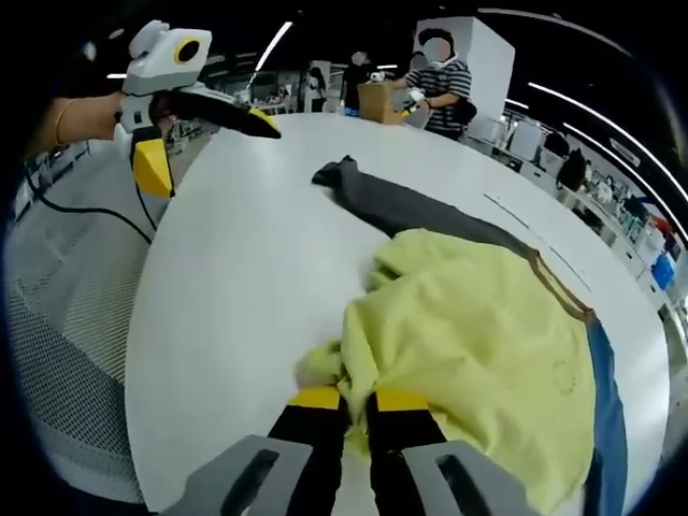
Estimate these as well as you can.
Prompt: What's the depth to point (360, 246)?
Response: Roughly 21.3 centimeters

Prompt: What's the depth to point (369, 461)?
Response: Roughly 9.0 centimeters

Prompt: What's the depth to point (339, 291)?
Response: Roughly 17.2 centimeters

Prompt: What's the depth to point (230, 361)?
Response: Roughly 12.2 centimeters

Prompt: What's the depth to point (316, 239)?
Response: Roughly 21.6 centimeters

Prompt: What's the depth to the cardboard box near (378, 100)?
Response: Roughly 97.0 centimeters

